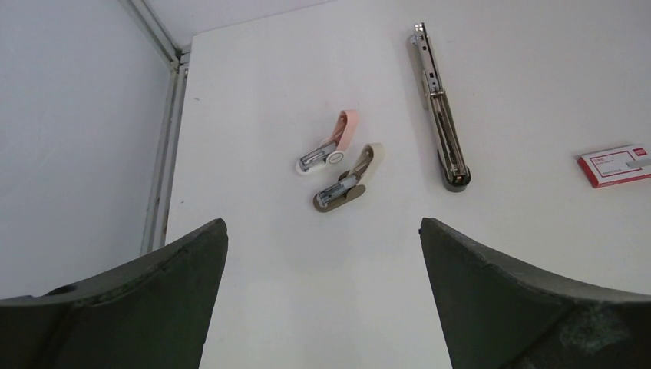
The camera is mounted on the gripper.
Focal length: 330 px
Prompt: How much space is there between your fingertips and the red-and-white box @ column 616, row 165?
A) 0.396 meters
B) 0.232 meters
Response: A

